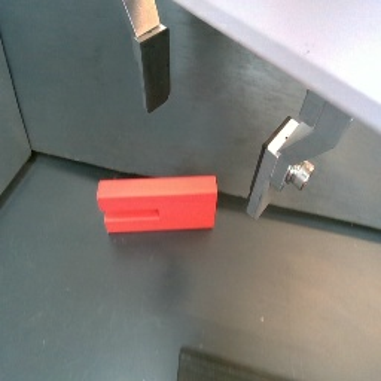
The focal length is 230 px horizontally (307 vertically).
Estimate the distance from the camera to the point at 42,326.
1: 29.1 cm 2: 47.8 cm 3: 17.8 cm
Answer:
3
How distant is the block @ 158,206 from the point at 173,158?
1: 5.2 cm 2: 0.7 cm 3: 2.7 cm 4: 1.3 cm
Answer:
1
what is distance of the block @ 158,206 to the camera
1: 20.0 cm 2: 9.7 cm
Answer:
1
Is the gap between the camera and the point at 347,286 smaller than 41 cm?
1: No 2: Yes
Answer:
2
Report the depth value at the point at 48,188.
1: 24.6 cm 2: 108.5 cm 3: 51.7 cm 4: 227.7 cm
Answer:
1
